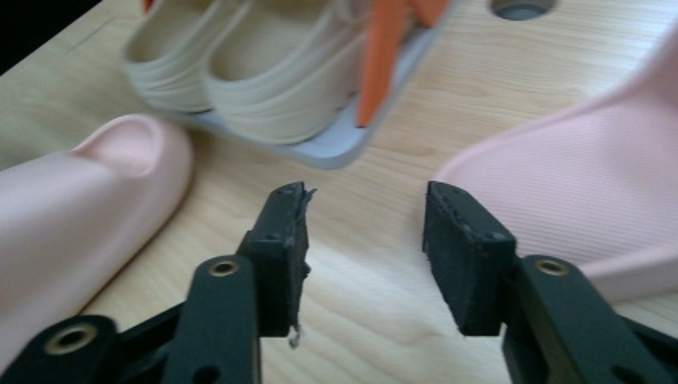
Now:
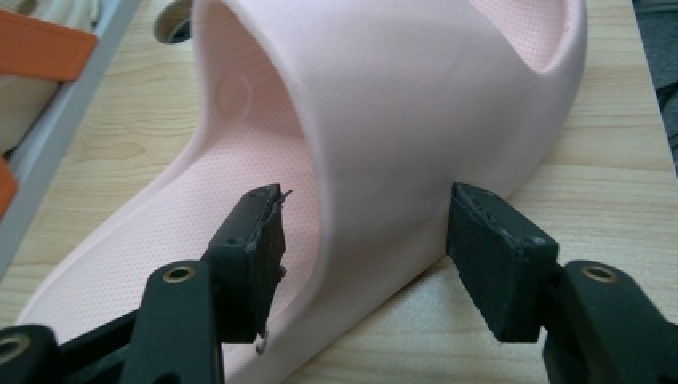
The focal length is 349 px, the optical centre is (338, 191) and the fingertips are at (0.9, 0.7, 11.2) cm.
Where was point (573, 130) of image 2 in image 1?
out of view
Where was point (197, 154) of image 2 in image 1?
[581, 112]
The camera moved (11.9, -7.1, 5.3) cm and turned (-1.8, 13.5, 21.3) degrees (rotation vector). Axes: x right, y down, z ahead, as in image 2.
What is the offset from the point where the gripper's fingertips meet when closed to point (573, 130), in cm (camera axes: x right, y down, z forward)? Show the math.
Match in image 1: out of view, so can't triangulate
Depth by eye ≈ 14.3 cm
Right of the camera = (x − centre x) × depth / focal length = (573 − 338) × 14.3 / 349 = 9.6 cm
Down from the camera = (y − centre y) × depth / focal length = (130 − 191) × 14.3 / 349 = -2.5 cm
Offset = (right, down, depth) − fingertips = (9.6, -2.5, 14.3) − (0.9, 0.7, 11.2) = (8.7, -3.2, 3.1) cm
Between the fingers? no
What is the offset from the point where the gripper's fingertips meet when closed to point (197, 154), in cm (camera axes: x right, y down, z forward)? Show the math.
Match in image 1: (581, 112)
Lens distortion: small
Without the rotation = (581, 112) rotated by (1.8, -13.5, -21.3) degrees = (437, 49)
Disparity in x = 437 − 197 = 240 px
Pixels from centre = 437 − 338 = 99 px
Depth = (focal length × move right − pixels from centre × move ahead) / disparity = (349 × 11.9 − 99 × 5.3) / 240 = (4153.1 − 524.7) / 240 = 3628.4 / 240 = 15.1 cm
Right of the camera = (x − centre x) × depth / focal length = (197 − 338) × 15.1 / 349 = -6.1 cm
Down from the camera = (y − centre y) × depth / focal length = (154 − 191) × 15.1 / 349 = -1.6 cm
Offset = (right, down, depth) − fingertips = (-6.1, -1.6, 15.1) − (0.9, 0.7, 11.2) = (-7.0, -2.3, 3.9) cm
Between the fingers? no
